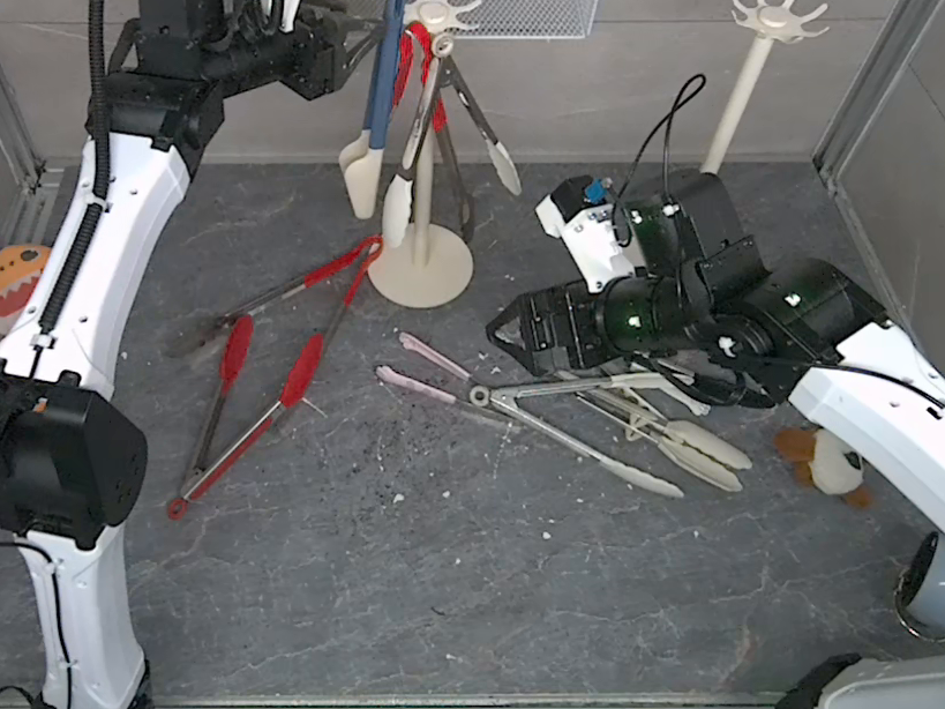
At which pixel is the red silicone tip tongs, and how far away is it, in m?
(304, 371), 0.947 m
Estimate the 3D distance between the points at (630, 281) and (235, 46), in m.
0.365
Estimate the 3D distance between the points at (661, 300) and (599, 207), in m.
0.099
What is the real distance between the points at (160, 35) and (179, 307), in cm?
52.6
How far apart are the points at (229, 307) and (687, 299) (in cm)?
64.8
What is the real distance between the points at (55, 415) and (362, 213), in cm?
50.9
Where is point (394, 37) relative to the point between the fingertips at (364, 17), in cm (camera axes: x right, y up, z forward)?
2.8, -1.3, 2.1
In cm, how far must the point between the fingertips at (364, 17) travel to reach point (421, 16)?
5.8
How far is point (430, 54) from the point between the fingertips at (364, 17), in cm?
7.0
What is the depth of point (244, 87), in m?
0.687
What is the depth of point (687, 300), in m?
0.560
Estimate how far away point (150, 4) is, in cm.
60.4
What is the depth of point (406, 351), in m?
1.029
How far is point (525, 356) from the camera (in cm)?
65.7
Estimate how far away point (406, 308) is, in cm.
106.7
